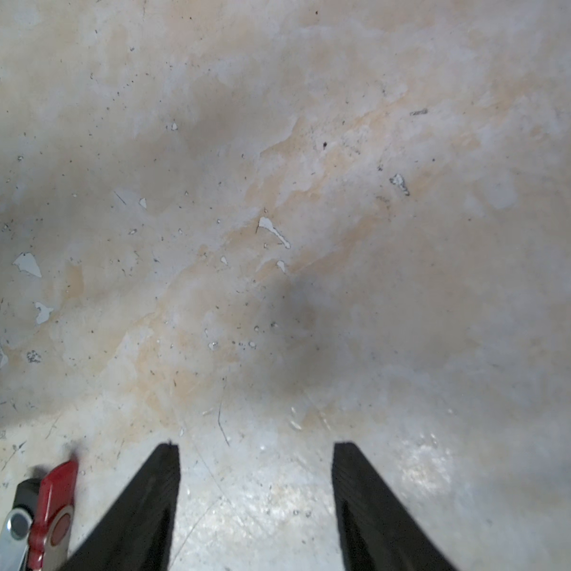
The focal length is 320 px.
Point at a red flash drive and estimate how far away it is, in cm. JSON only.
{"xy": [48, 538], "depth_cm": 15.2}
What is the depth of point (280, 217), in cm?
16.1
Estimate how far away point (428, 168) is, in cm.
15.0
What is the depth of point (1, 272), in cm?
19.0
